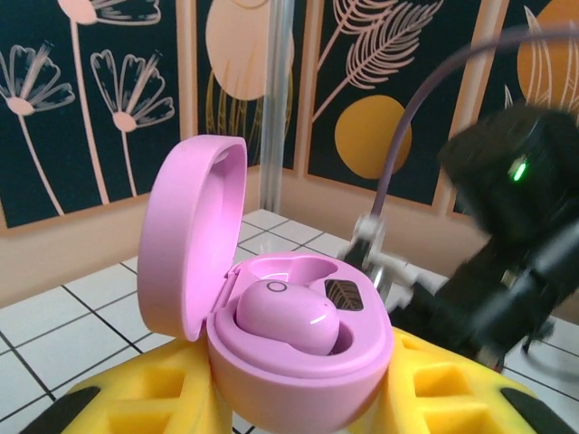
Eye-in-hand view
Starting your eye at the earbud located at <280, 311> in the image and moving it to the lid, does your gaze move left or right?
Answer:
left
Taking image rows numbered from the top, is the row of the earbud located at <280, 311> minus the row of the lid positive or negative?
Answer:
positive
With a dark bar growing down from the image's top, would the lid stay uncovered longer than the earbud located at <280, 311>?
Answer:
no
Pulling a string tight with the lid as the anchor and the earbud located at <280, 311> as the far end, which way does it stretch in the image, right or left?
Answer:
right
